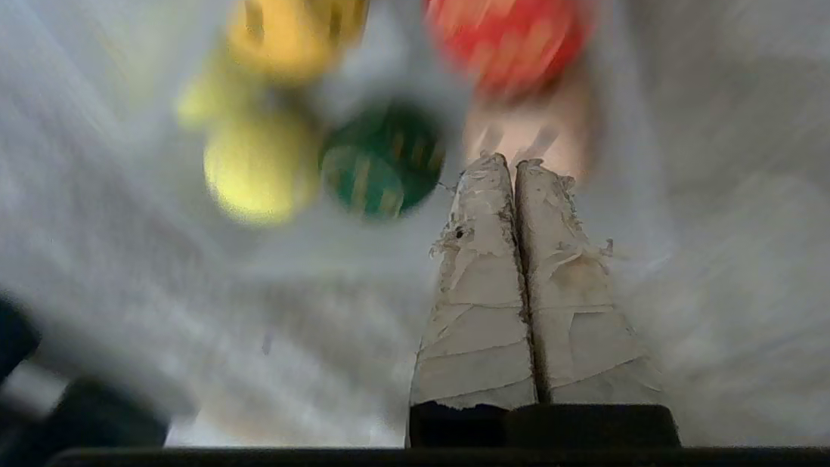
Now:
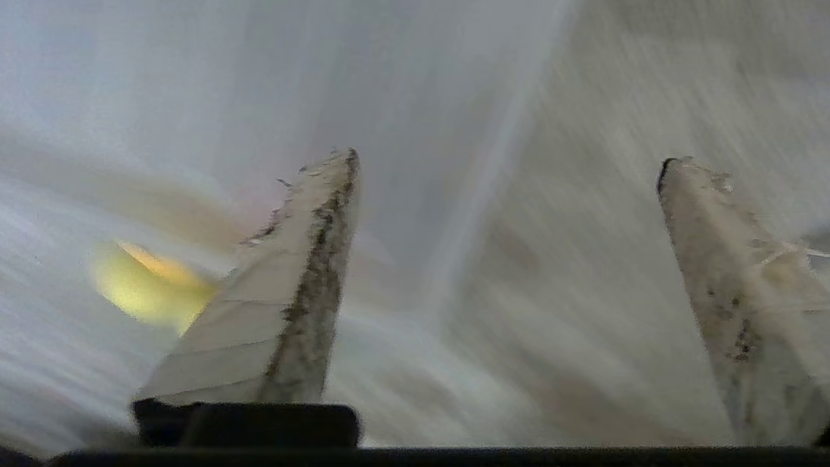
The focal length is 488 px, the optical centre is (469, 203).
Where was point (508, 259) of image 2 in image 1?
[737, 172]
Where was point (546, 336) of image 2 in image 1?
[694, 283]
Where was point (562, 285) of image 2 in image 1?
[778, 225]
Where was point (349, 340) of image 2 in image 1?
[417, 225]
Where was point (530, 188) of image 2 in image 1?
out of view
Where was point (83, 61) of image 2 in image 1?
out of view
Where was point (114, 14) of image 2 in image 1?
out of view
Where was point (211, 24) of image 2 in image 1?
out of view
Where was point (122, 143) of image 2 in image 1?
out of view
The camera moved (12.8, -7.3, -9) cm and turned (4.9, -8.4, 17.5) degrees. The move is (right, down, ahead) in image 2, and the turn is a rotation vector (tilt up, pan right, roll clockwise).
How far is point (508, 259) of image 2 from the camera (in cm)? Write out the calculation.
In image 1: (737, 172)
Lens distortion: small
Without the rotation = (737, 172) rotated by (-4.9, 8.4, -17.5) degrees = (817, 115)
Shift in x = 817 - 508 = 309 px
Pixels from centre = 817 - 469 = 348 px
Depth = (focal length * move right - pixels from centre * move ahead) / shift = (488 * 12.8 - 348 * (-9)) / 309 = (6246.4 - (-3132)) / 309 = 9378.4 / 309 = 30.4 cm
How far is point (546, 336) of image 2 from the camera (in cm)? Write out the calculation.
In image 1: (694, 283)
Lens distortion: small
Without the rotation = (694, 283) rotated by (-4.9, 8.4, -17.5) degrees = (813, 244)
Shift in x = 813 - 546 = 267 px
Pixels from centre = 813 - 469 = 344 px
Depth = (focal length * move right - pixels from centre * move ahead) / shift = (488 * 12.8 - 344 * (-9)) / 267 = (6246.4 - (-3096)) / 267 = 9342.4 / 267 = 35.0 cm
